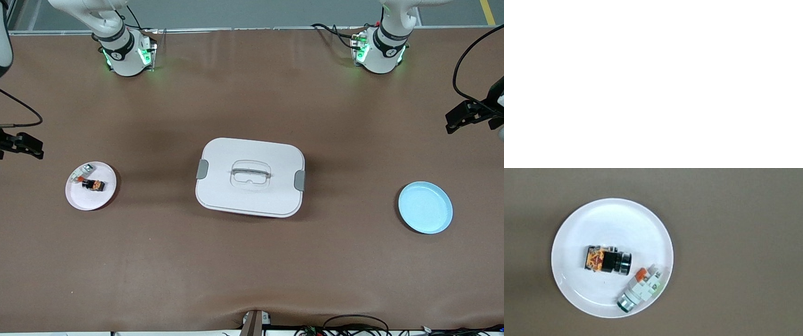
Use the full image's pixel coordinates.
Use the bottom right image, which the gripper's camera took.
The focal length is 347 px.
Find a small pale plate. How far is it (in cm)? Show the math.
Pixel: (604, 223)
Endpoints: (551, 258), (673, 258)
Size in pixels = 673 - 551 = 122 px
Real size ≈ 18.7 cm
Depth = focal length × real size / size in pixels = 347 × 18.7 / 122 = 53.2 cm
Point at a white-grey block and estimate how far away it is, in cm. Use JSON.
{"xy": [641, 287], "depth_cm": 51.0}
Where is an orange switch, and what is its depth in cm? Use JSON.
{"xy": [607, 260], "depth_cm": 50.7}
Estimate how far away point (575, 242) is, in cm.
52.8
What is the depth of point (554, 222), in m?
0.526
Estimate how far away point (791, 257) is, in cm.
55.7
